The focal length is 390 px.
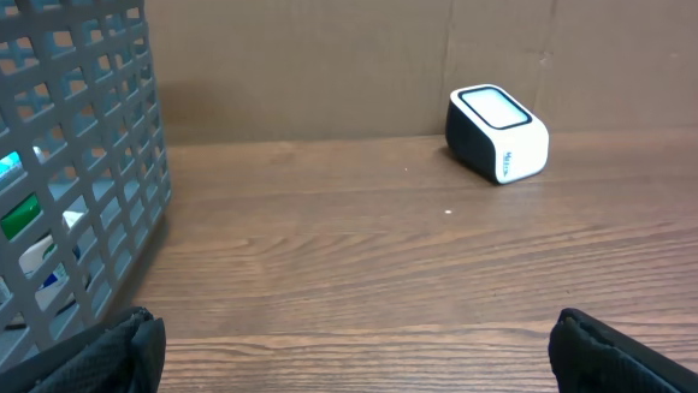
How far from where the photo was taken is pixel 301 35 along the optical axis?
0.55 m

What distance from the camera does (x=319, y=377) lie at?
0.877 ft

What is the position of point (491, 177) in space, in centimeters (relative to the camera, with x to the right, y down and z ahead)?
(17.6, -2.4, 48.5)

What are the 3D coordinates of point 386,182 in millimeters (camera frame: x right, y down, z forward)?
(48, -18, 498)

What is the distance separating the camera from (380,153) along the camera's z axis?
0.57 m

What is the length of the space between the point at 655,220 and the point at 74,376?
50.8 cm

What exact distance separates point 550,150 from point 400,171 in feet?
0.74

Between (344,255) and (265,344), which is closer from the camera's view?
(265,344)

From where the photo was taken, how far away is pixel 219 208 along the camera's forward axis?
0.45 meters

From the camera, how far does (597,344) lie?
0.08 meters

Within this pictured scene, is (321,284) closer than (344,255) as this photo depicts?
Yes

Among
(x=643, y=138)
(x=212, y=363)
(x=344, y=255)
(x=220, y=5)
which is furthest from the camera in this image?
(x=643, y=138)

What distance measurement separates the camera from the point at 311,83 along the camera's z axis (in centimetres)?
58.4

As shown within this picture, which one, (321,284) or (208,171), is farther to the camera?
(208,171)

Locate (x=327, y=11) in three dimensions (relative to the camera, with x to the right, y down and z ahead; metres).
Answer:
(-0.029, -0.256, 0.534)

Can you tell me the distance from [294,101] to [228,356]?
410mm

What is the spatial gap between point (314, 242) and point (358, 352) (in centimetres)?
13.7

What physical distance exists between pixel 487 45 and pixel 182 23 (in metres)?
0.43

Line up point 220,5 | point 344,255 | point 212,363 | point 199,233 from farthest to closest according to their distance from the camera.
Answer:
1. point 220,5
2. point 199,233
3. point 344,255
4. point 212,363

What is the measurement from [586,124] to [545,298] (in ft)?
1.39

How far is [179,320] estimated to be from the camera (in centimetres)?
31.1

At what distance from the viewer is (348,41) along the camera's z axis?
55.5cm

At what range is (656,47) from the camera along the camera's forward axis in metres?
0.57
